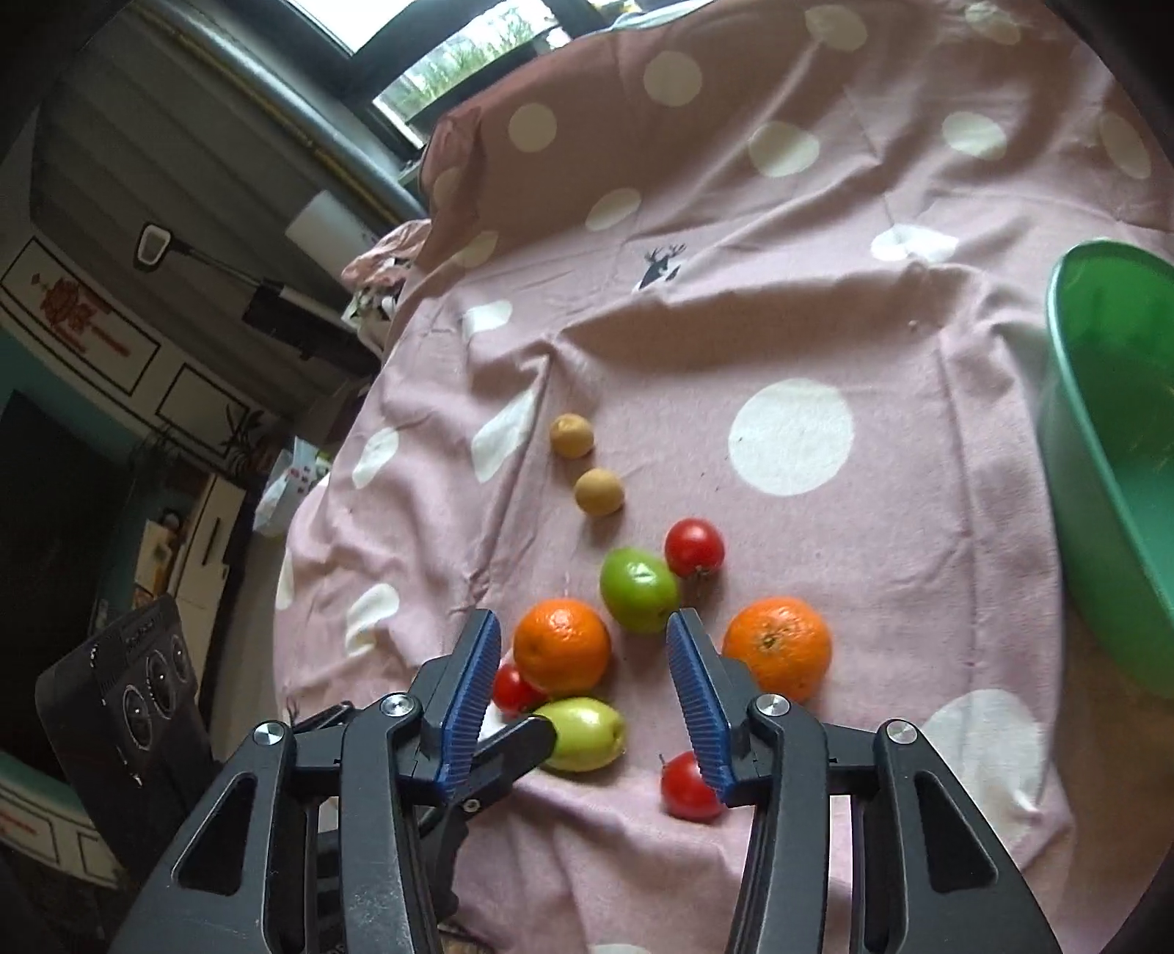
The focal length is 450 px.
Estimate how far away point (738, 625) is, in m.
0.156
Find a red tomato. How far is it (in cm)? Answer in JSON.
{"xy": [695, 548], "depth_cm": 19.0}
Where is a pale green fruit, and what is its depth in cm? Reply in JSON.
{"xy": [593, 733], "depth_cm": 16.7}
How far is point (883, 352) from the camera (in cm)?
19.1
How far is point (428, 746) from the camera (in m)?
0.069
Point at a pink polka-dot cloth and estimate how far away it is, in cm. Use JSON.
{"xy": [768, 240], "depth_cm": 25.9}
